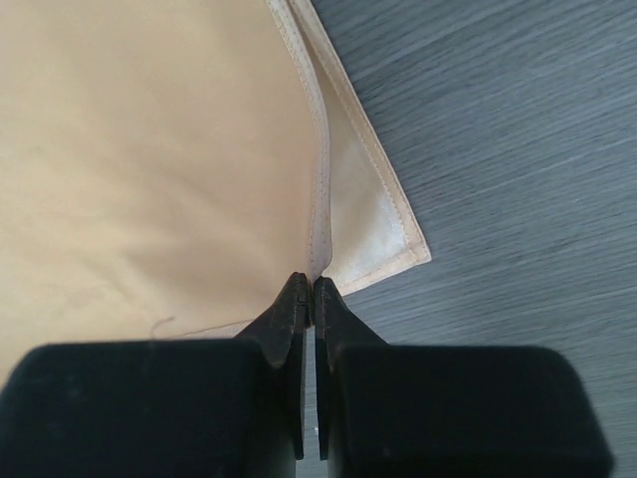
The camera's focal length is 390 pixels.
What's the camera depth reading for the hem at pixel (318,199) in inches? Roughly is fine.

7 inches

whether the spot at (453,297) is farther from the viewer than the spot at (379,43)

yes

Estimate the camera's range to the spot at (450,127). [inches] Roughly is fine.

6 inches

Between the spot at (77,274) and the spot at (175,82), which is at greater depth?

the spot at (77,274)

